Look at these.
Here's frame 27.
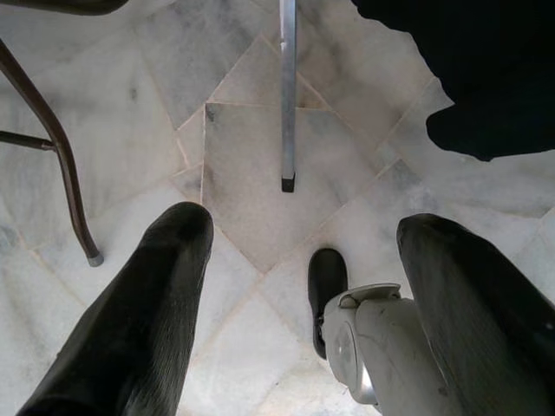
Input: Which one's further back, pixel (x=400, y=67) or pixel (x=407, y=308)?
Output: pixel (x=400, y=67)
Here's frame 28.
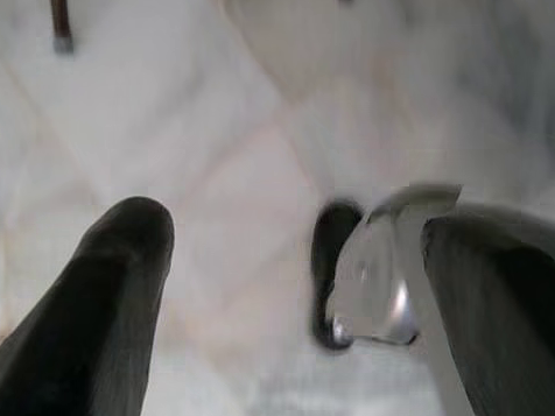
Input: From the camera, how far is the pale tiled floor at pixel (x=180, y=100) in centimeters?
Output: 62.8
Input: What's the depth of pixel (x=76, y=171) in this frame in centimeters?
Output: 63.1
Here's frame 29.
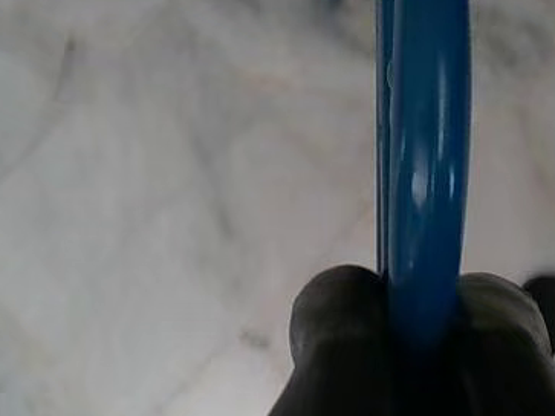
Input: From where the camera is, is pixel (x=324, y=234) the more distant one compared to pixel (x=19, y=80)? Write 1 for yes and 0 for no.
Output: 0
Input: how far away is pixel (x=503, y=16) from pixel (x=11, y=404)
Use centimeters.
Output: 66.2
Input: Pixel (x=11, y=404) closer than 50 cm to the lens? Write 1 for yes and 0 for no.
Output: 0
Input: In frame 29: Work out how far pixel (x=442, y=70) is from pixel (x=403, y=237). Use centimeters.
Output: 1.8
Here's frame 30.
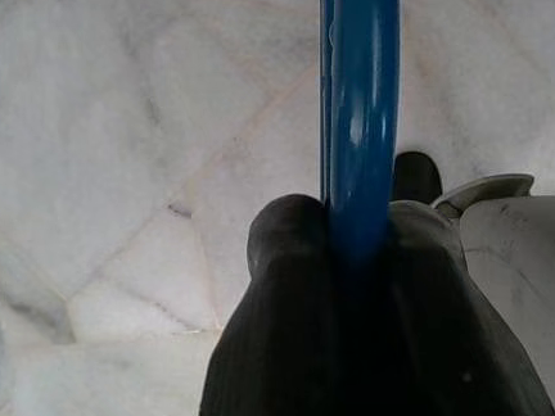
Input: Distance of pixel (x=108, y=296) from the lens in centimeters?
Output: 68.7
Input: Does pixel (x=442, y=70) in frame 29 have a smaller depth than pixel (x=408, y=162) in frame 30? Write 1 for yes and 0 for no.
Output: 1
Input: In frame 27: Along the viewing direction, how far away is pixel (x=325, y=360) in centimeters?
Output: 62.6
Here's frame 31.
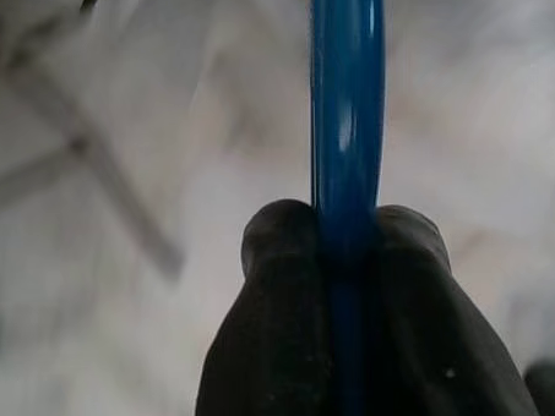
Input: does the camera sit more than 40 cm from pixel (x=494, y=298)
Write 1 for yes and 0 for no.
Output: 1
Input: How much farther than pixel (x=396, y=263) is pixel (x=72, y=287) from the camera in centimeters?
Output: 78.1
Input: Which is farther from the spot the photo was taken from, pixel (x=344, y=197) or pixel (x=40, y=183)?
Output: pixel (x=40, y=183)
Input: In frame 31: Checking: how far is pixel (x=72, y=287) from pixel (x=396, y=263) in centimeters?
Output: 86.9
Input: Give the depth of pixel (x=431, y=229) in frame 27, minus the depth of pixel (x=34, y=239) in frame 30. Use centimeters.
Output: -60.9
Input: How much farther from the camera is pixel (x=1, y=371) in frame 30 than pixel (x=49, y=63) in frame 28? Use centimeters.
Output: 9.9
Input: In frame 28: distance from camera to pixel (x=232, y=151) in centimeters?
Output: 62.7
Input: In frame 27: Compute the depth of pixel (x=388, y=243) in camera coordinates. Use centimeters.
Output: 63.2
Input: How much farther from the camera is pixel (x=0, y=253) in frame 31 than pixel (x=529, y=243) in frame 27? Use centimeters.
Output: 29.2
